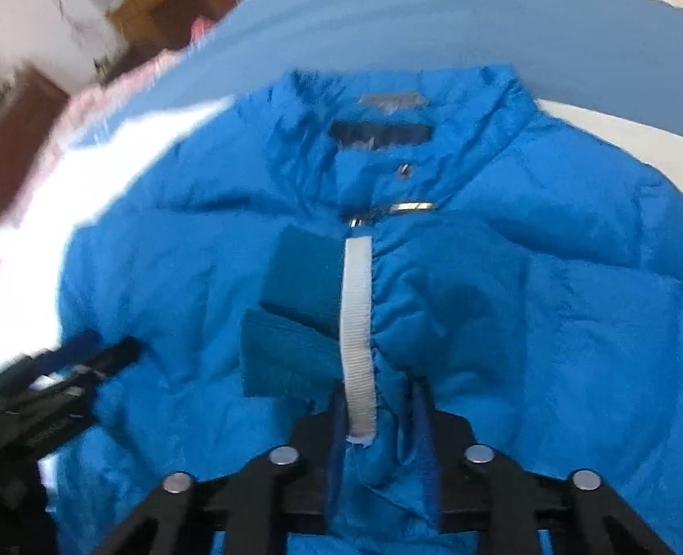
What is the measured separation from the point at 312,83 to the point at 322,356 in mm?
211

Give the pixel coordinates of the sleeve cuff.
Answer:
(317, 307)

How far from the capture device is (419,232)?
0.481 ft

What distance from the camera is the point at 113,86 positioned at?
136.0 centimetres

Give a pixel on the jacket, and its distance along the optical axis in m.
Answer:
(553, 279), 0.137 m

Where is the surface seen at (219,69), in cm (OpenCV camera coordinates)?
(-14.4, -23.3, 33.1)

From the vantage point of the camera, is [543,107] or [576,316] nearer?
[576,316]

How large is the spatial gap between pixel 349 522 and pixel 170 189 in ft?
0.787

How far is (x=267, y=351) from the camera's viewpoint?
12.2 cm

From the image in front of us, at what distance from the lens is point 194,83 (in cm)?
33.9

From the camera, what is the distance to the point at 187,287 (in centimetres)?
17.7

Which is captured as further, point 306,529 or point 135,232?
point 135,232

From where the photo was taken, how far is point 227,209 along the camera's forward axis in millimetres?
215

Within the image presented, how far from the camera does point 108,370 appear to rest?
0.525ft

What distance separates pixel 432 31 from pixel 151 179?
0.885 ft

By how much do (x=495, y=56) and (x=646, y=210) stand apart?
0.170m

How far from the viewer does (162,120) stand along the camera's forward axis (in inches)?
13.11

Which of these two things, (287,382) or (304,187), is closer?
(287,382)

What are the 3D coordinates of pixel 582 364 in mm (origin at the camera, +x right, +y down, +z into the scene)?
(101, 36, 120)
